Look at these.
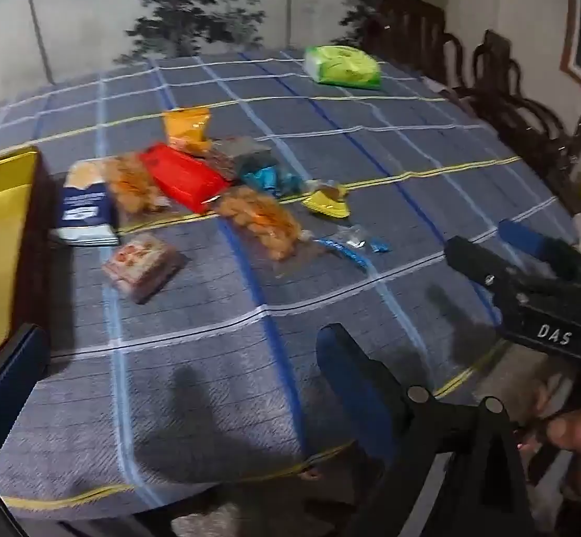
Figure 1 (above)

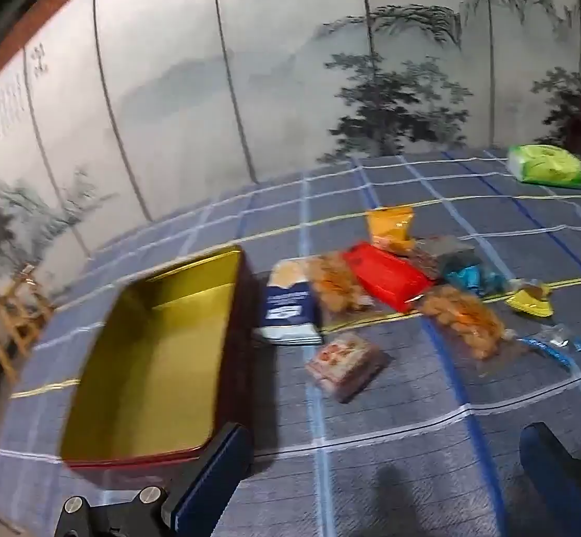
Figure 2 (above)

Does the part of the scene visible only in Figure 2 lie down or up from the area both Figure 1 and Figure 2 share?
up
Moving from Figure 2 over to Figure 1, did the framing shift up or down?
down
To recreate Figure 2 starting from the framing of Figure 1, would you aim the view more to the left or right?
left
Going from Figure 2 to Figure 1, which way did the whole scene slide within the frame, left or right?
left
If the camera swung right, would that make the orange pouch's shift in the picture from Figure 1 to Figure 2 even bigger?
no
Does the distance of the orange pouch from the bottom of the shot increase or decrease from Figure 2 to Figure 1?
increase
